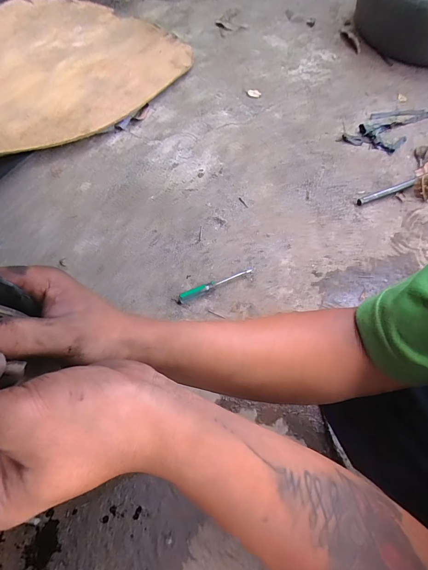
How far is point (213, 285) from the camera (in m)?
0.721
